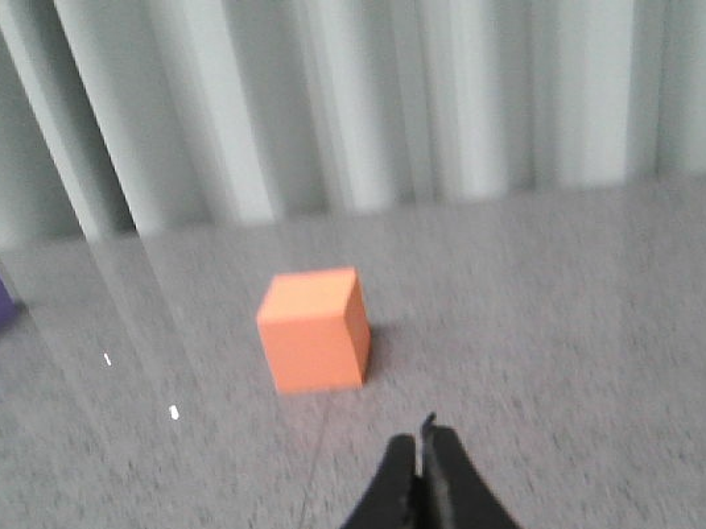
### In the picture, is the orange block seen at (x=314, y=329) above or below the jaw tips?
above

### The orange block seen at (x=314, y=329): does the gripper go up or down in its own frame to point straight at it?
down

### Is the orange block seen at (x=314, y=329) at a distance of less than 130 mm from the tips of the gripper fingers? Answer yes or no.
no

